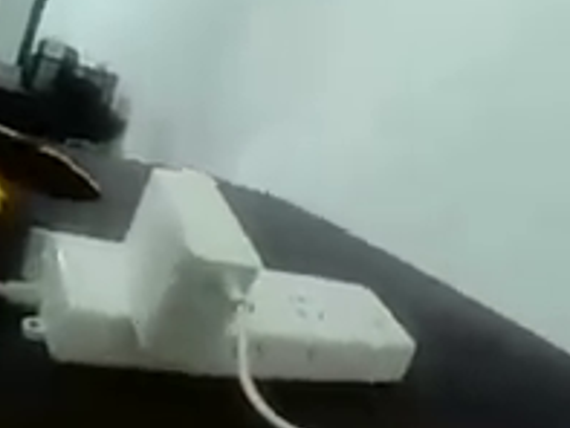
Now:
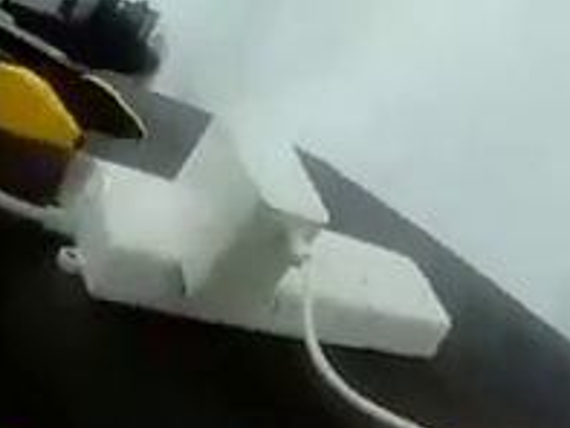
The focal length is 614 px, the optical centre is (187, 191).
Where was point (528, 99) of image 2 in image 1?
[480, 115]
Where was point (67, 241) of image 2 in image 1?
[30, 311]
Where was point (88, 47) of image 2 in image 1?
[47, 118]
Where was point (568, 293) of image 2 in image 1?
[543, 297]
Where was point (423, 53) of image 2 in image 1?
[374, 84]
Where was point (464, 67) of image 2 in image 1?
[415, 93]
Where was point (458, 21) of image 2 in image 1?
[404, 48]
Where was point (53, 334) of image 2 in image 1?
[20, 396]
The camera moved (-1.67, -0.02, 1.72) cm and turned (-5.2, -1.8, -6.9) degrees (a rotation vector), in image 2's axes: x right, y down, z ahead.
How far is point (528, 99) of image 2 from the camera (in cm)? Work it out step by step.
Match in image 1: (480, 115)
Lens distortion: too large to triangulate
Depth by eye: about 65.1 cm
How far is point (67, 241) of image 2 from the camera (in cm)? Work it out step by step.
Match in image 1: (30, 311)
Lens distortion: too large to triangulate
Depth by eye: about 26.7 cm
